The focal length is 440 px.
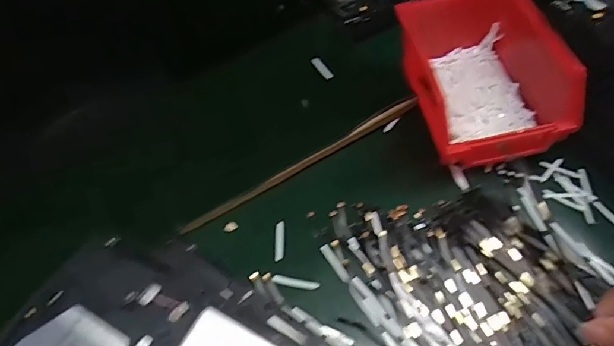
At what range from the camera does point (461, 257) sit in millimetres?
314

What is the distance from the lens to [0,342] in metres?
0.180

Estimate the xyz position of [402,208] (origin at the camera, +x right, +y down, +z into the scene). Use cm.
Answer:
(7.4, 2.8, 34.3)

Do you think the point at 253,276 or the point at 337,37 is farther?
the point at 337,37

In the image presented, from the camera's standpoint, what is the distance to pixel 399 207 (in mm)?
344

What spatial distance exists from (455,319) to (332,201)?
121mm

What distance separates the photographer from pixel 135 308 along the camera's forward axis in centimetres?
18.5

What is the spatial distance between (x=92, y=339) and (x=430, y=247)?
0.226 metres

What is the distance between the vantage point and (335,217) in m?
0.336

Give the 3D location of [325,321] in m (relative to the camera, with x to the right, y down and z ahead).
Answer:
(0.012, 0.098, 0.291)

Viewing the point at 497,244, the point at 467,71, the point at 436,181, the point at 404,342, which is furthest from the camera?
the point at 467,71

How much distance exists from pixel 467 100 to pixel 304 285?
220 millimetres

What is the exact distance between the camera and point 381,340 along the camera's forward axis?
28.5 centimetres

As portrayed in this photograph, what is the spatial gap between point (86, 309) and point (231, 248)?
0.447 ft

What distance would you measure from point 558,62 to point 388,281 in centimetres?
20.8

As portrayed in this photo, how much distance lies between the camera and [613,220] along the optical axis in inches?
13.37

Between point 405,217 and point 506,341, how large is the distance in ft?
0.349

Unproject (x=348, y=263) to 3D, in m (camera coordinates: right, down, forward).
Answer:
(0.030, 0.065, 0.315)

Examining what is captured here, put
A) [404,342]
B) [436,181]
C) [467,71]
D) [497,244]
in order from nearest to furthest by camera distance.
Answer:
1. [404,342]
2. [497,244]
3. [436,181]
4. [467,71]

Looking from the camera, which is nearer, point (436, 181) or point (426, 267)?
point (426, 267)

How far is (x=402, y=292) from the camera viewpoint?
0.301m

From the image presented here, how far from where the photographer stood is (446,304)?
0.297 metres

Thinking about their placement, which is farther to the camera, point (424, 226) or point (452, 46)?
point (452, 46)
